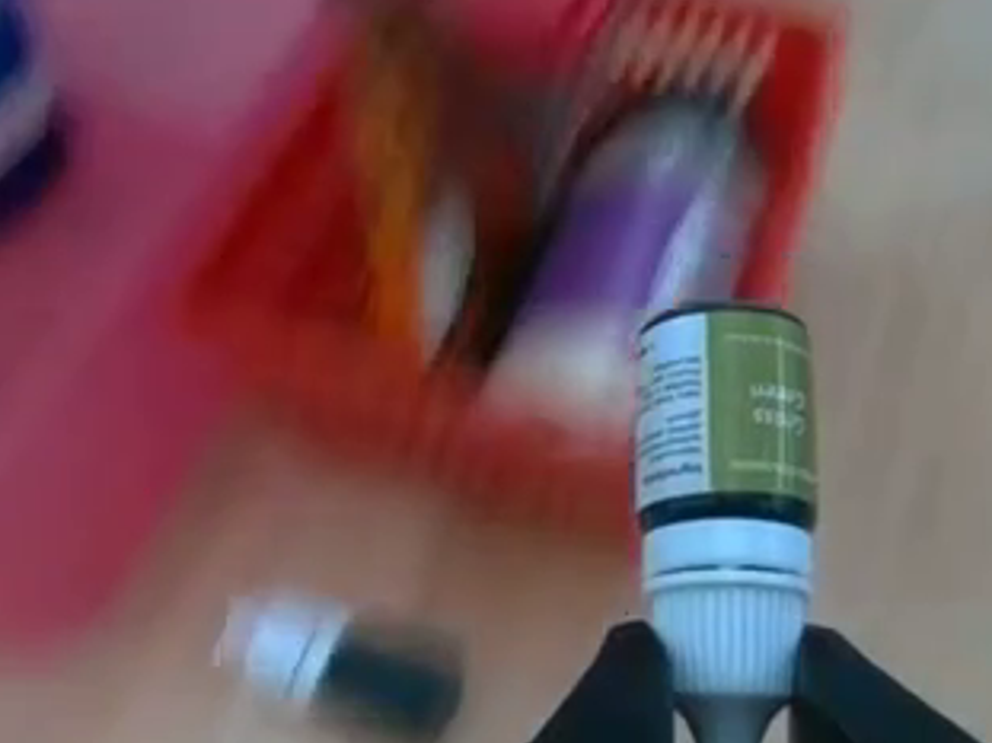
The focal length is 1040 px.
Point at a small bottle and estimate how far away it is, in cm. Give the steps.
Position in the image: (725, 416)
Edges: (645, 543), (811, 543)
Span in the image = 811 - 645 = 166 px
Physical span ≈ 1.7 cm
Depth = focal length * physical span / span in the image = 1040 * 1.7 / 166 = 10.7 cm
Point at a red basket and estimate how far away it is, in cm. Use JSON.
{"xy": [390, 409], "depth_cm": 20.7}
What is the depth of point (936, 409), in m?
0.267
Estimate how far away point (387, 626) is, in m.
0.221
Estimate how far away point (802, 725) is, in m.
0.089
